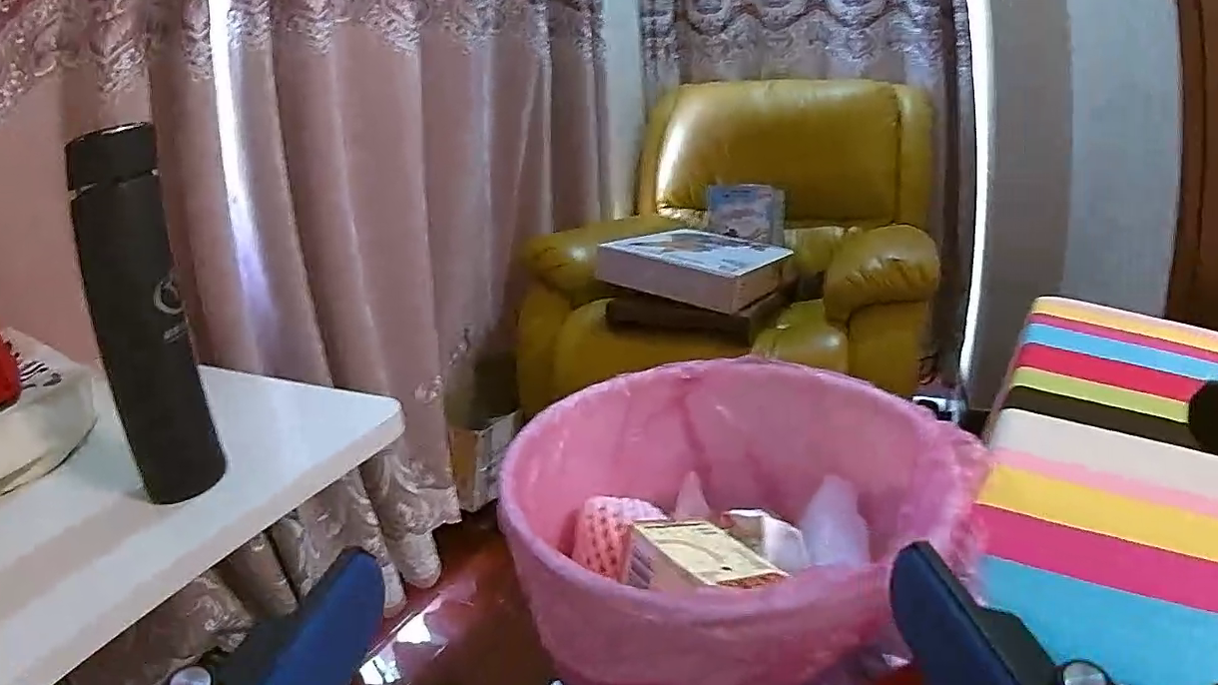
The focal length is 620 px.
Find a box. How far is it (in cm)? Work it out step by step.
Position in the image: (670, 553)
Endpoints: (626, 557), (757, 554)
Apparent span = sqrt((757 - 626)^2 + (557 - 554)^2) = 131 px
Real span ≈ 6.9 cm
Depth = focal length * real span / apparent span = 620 * 6.9 / 131 = 32.7 cm
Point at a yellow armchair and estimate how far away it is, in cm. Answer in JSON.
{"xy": [848, 148], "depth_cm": 147.6}
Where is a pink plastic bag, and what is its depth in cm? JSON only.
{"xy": [759, 427], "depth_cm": 41.6}
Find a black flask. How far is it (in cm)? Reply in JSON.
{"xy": [116, 283], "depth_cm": 25.1}
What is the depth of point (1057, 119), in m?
1.254
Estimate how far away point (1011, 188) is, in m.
1.407
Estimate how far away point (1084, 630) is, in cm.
20.3
